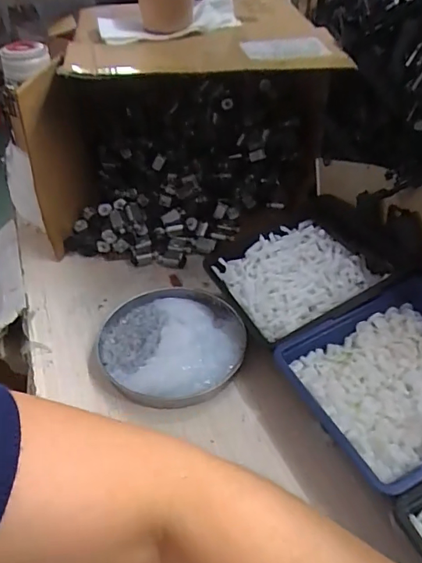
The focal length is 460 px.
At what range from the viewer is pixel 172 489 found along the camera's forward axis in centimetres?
20.2

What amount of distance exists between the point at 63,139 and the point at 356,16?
1.268ft

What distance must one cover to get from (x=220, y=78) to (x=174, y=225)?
0.222m

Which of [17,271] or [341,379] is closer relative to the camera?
[341,379]

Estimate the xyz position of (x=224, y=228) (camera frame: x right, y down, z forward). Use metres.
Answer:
(0.017, -0.068, 0.597)

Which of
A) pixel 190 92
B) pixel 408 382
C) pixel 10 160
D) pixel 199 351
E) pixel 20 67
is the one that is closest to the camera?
pixel 408 382

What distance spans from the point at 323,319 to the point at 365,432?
0.104 metres

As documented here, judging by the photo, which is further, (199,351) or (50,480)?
(199,351)

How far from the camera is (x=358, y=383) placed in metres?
0.392

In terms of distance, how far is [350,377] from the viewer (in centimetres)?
39.4

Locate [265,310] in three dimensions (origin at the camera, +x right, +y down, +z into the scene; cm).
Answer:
(5.3, 2.8, 45.1)

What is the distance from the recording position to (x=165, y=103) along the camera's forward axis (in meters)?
0.727

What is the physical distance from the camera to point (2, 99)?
0.539m

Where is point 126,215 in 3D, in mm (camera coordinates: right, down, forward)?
(-106, -84, 582)

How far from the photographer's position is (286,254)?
489 millimetres

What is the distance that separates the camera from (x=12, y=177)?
59.5 centimetres

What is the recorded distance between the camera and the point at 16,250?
594mm

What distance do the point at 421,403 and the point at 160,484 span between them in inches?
10.13

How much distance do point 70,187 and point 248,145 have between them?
268 millimetres

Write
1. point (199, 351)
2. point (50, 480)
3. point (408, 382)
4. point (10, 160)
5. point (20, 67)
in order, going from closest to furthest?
point (50, 480)
point (408, 382)
point (199, 351)
point (20, 67)
point (10, 160)

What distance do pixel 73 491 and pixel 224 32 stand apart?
522mm

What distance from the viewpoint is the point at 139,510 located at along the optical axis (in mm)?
193

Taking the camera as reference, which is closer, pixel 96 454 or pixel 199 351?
pixel 96 454
